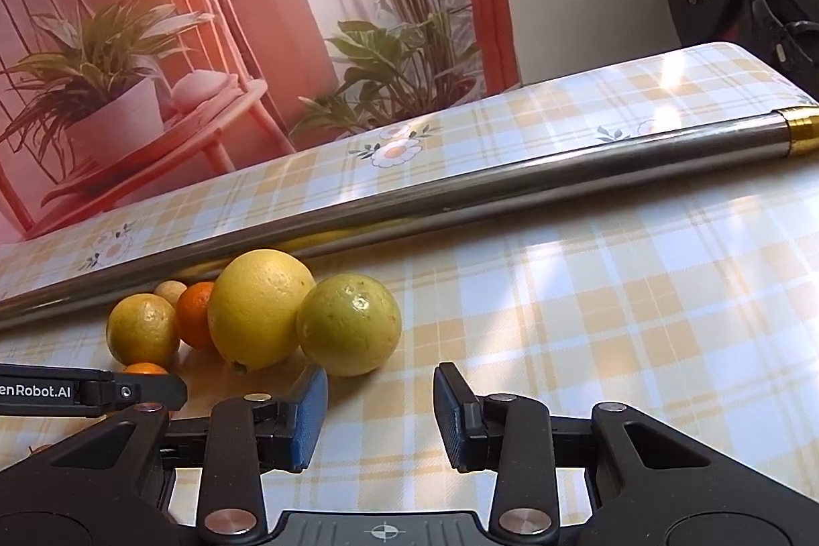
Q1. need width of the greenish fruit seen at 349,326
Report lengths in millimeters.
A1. About 47mm.

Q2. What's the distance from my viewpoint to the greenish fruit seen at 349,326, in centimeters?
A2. About 21.0cm.

